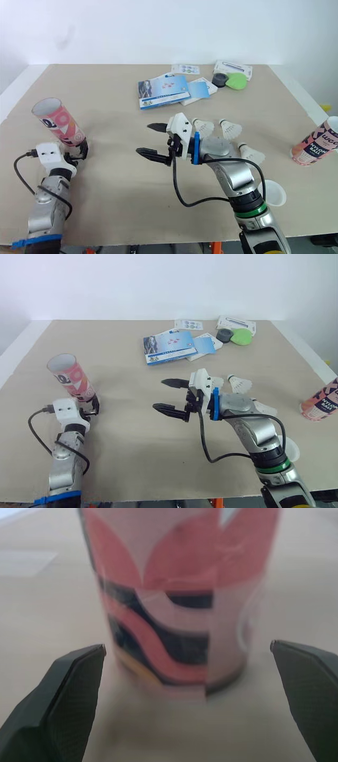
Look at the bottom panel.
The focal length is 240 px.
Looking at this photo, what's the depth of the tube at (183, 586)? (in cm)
around 7 cm
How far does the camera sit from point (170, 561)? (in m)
around 0.07 m
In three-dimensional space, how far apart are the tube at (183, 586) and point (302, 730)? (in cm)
around 6 cm
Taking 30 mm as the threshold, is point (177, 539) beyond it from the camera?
yes
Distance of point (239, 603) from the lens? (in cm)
around 8 cm
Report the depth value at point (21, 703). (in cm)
around 6 cm
